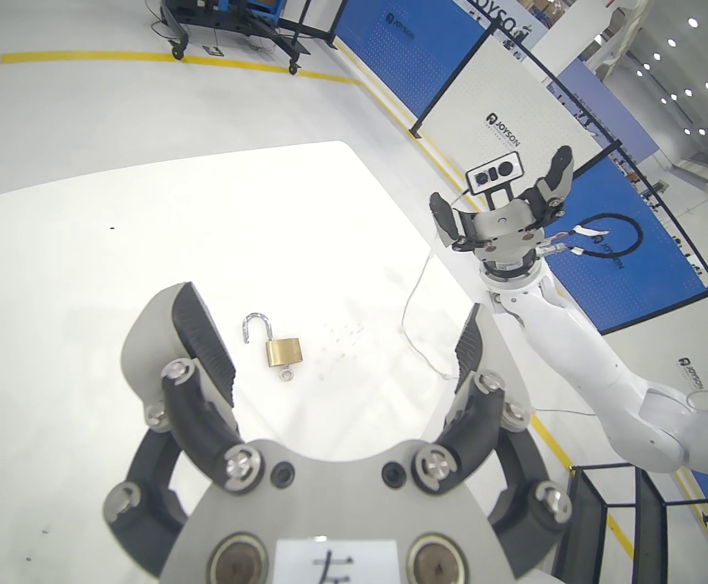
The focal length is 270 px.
What's the straight distance from the point at x=165, y=250 over to the point at x=173, y=144? I need it in millimeters. 1285 millimeters
Which object lies further away from the lens, the point at x=344, y=423 or the point at x=456, y=125? the point at x=456, y=125
Please give distance of the point at x=364, y=235 from the point at x=81, y=279. I need it in millimeters. 456 millimeters
For this photo, is the point at x=364, y=235 or the point at x=173, y=144 closer to the camera? the point at x=364, y=235
Say the depth of the point at x=165, y=250. I need it in millimeters. 341 millimeters
What distance is the point at x=81, y=279 from the camera at? I need it in millimeters. 279 millimeters
Can you tell how far the point at x=290, y=280 is from the camera? I need it in millimeters. 423 millimeters
Measure the straight-line distance from the point at x=290, y=280 to the point at x=344, y=423. I need it in millimeters. 227 millimeters
